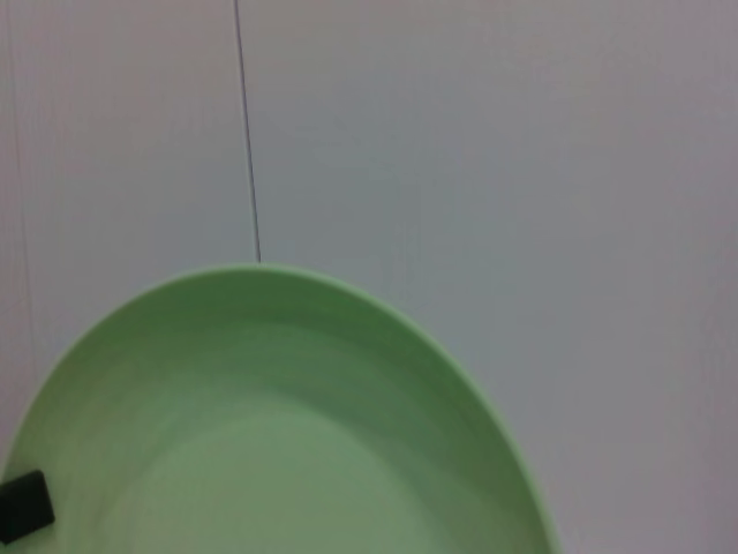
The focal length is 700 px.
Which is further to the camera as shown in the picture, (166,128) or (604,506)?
(166,128)

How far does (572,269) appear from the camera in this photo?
41.0 cm

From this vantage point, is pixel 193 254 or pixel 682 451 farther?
pixel 193 254

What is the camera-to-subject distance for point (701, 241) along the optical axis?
0.377 meters

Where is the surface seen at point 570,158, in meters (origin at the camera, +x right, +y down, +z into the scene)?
(0.112, -0.070, 0.408)

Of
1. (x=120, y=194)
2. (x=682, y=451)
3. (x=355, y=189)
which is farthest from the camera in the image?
(x=120, y=194)

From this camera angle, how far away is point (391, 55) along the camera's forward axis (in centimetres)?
46.1

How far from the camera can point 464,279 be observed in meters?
0.442

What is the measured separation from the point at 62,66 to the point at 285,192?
0.256 meters

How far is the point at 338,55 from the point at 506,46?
121mm

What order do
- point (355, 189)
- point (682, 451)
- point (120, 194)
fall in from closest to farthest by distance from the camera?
point (682, 451) → point (355, 189) → point (120, 194)

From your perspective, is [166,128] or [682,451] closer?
[682,451]

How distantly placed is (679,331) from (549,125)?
0.138 m

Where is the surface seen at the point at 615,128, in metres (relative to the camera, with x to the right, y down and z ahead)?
(0.134, -0.084, 0.395)

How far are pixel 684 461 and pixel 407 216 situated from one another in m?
0.217

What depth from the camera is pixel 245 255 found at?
1.727 ft

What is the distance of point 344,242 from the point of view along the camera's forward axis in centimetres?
48.2

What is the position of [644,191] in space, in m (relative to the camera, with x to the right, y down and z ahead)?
(0.148, -0.049, 0.389)

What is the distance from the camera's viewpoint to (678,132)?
380 mm

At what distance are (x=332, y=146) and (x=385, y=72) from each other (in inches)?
2.42

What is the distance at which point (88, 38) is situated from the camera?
1.944 ft

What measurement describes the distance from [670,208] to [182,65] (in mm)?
375

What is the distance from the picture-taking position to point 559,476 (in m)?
0.418
